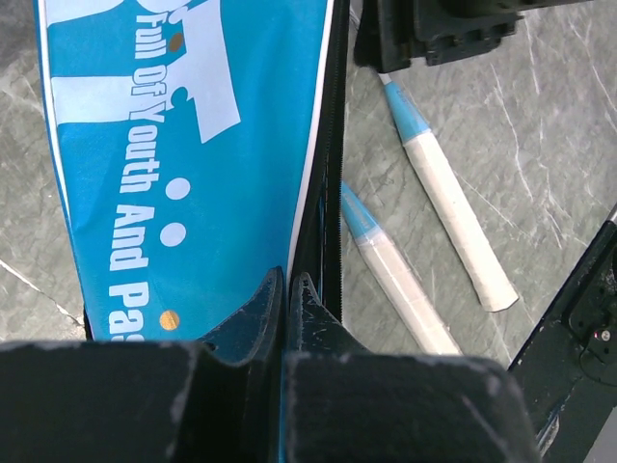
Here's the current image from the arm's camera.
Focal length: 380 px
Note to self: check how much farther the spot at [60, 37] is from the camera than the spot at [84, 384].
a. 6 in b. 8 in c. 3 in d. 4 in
b.
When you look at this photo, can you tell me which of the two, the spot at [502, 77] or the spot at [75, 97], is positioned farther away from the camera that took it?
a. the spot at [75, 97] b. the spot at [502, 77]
b.
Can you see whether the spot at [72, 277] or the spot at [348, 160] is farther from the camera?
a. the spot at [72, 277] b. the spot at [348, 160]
b.
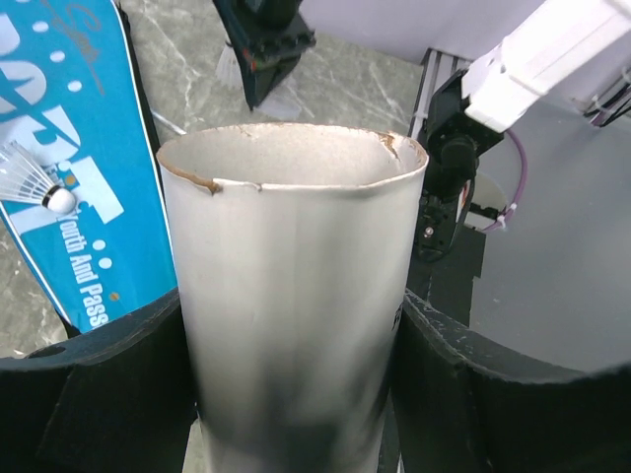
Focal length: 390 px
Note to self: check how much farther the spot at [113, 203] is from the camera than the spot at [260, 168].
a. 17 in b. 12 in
b.
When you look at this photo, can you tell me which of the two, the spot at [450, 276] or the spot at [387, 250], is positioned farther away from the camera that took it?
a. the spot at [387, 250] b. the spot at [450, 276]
b.
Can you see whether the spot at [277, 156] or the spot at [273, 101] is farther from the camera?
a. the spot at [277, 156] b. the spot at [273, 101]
b.
